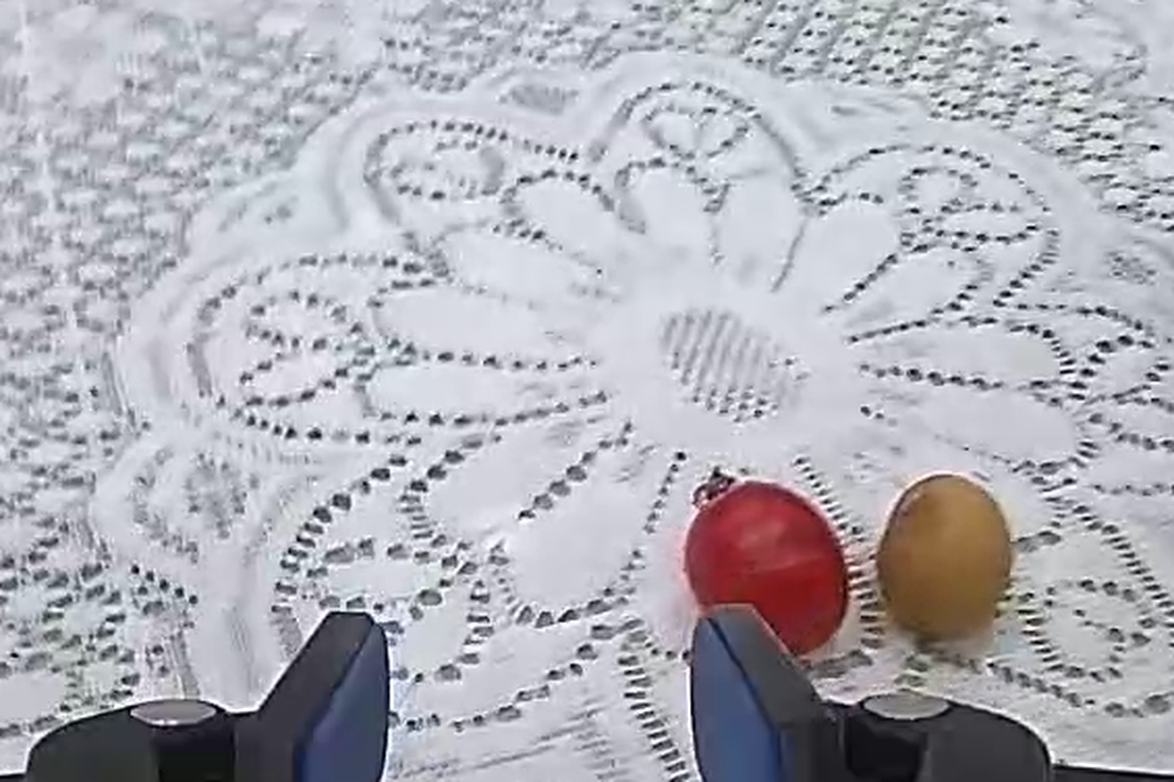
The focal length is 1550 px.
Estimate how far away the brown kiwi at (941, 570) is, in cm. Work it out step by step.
True span ≈ 2.9 cm
Endpoints: (916, 636), (975, 481)
Span in pixels = √((975 - 916)² + (636 - 481)²) = 166 px
Depth = focal length · true span / span in pixels = 1550 · 2.9 / 166 = 27.1 cm
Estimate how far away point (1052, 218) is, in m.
0.38
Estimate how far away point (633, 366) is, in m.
0.32
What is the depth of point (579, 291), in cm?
34.0
